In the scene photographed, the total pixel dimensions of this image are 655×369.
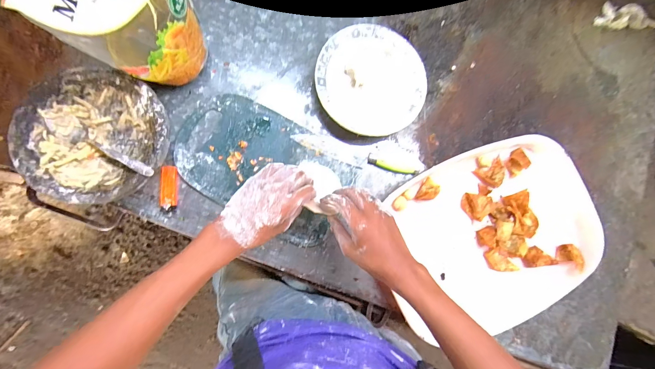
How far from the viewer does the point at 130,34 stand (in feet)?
1.509

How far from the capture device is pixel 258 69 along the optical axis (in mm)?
532

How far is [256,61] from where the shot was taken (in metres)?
0.533

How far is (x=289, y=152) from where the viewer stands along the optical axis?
0.523 metres

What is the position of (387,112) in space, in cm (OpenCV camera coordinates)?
(10.8, -13.0, 53.5)

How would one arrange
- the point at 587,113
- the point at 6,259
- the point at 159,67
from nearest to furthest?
1. the point at 159,67
2. the point at 587,113
3. the point at 6,259

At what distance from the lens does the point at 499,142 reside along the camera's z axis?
22.37 inches

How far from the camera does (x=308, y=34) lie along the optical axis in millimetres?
555

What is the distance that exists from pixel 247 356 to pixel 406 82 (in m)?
0.500

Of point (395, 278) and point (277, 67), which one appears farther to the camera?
point (277, 67)

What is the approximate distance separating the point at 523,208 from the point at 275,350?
48.5cm

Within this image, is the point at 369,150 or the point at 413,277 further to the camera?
the point at 369,150

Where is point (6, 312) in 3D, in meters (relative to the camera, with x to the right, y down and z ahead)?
(-1.168, 0.464, 1.074)

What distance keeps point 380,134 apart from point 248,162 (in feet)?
0.777

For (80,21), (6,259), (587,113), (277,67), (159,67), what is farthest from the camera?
(6,259)

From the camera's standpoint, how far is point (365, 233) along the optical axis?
38.2 cm

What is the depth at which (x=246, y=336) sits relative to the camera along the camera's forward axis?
1.226ft

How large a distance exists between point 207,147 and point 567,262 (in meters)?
0.683

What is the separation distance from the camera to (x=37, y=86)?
452 mm

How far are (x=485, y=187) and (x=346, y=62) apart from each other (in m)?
0.350

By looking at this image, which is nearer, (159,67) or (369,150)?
(159,67)

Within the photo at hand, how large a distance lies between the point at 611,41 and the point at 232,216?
83.1cm

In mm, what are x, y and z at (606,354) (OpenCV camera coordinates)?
(532, 325, 564)
